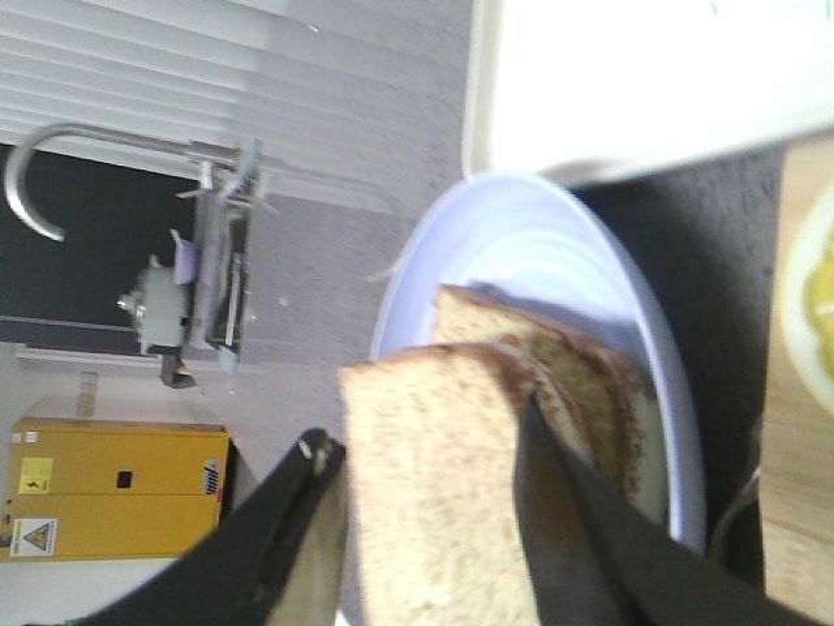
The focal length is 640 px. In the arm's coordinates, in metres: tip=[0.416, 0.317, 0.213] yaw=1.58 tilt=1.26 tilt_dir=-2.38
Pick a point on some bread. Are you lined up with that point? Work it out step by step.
Bread: at (433, 411)
Going straight down, the gripper lands at: (749, 492)
Error right in the image ≈ -0.067 m
Error up in the image ≈ 0.030 m
Image right, in the arm's axes = (cos(yaw), sin(yaw)) = (cos(1.58), sin(1.58)) = (-0.009, 1.000)
Image up, in the arm's axes = (-sin(yaw), cos(yaw)) = (-1.000, -0.009)
Move = error right × image right + error up × image up = -0.067 × (-0.009, 1.000) + 0.030 × (-1.000, -0.009) = (-0.029, -0.067) m
New position = tip + move = (0.416, 0.317) + (-0.029, -0.067) = (0.387, 0.250) m
Distance to move = √((-0.029)² + (-0.067)²) = 0.073 m
Lined up (within 0.02 m)? 0.073 ≥ 0.02, so no
